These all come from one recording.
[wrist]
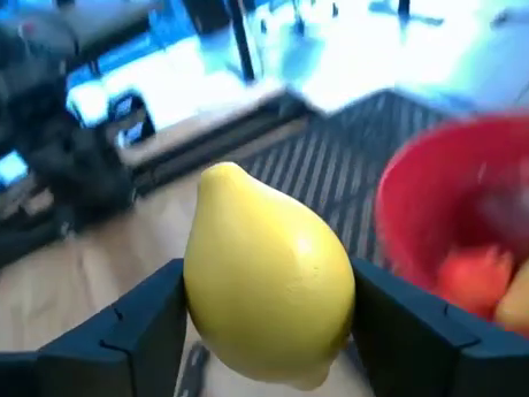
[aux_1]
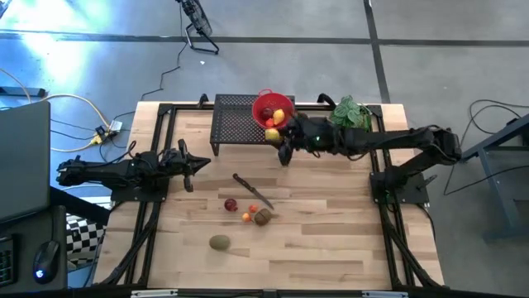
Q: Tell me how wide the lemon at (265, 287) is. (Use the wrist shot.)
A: 4.2 centimeters.
